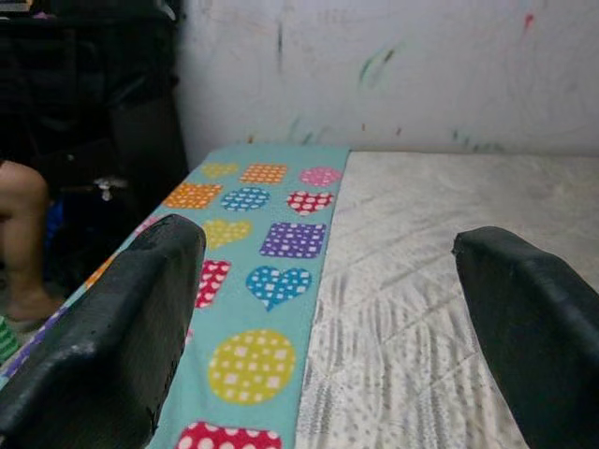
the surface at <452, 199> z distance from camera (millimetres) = 983
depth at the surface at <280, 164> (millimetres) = 1204
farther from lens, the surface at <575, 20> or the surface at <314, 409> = surface at <575, 20>
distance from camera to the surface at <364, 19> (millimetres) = 1133
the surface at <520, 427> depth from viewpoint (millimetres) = 77
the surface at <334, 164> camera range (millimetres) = 1192
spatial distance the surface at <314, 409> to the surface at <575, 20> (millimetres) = 1204
